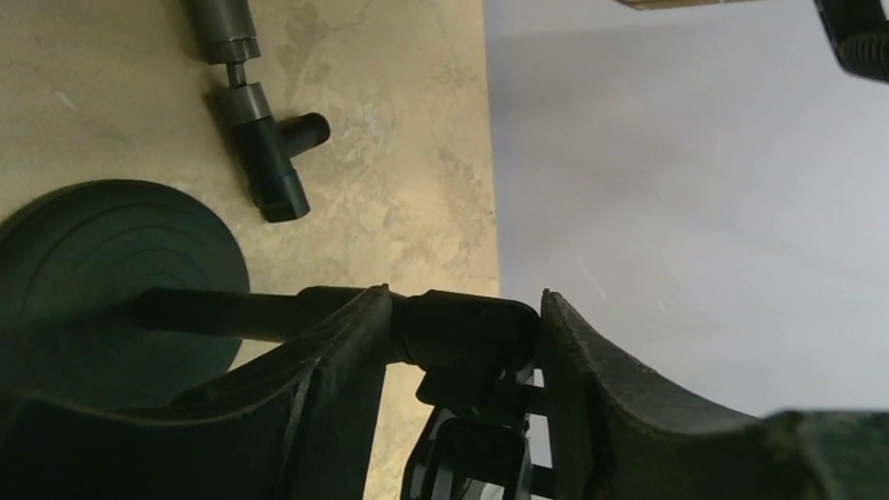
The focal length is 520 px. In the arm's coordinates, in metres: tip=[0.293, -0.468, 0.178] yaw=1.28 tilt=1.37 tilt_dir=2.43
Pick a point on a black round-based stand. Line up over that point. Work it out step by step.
Black round-based stand: at (96, 273)
Spot straight below the gripper: (433, 303)
Gap right in the image ≈ -0.019 m
Gap up in the image ≈ 0.015 m
Image right, in the arm's axes = (cos(yaw), sin(yaw)) = (cos(1.28), sin(1.28)) = (0.287, 0.958)
Image up, in the arm's axes = (-sin(yaw), cos(yaw)) = (-0.958, 0.287)
Move = gap right × image right + gap up × image up = -0.019 × (0.287, 0.958) + 0.015 × (-0.958, 0.287) = (-0.020, -0.014) m
Goal = tip + move = (0.293, -0.468) + (-0.020, -0.014) = (0.273, -0.482) m
Distance to move = √((-0.020)² + (-0.014)²) = 0.024 m
Lined up already (within 0.02 m)? 0.024 ≥ 0.02, so no
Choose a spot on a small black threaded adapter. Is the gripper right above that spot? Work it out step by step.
Small black threaded adapter: at (245, 105)
Spot straight below the gripper: (433, 303)
Gap right in the image ≈ 0.030 m (measured parallel to the ground, though from here the point appears left of the landing spot)
Gap up in the image ≈ 0.109 m
Image right, in the arm's axes = (cos(yaw), sin(yaw)) = (cos(1.28), sin(1.28)) = (0.287, 0.958)
Image up, in the arm's axes = (-sin(yaw), cos(yaw)) = (-0.958, 0.287)
Move = gap right × image right + gap up × image up = 0.030 × (0.287, 0.958) + 0.109 × (-0.958, 0.287) = (-0.096, 0.060) m
Goal = tip + move = (0.293, -0.468) + (-0.096, 0.060) = (0.197, -0.408) m
Distance to move = √((-0.096)² + 0.060²) = 0.113 m
Lined up (within 0.02 m)? 0.113 ≥ 0.02, so no
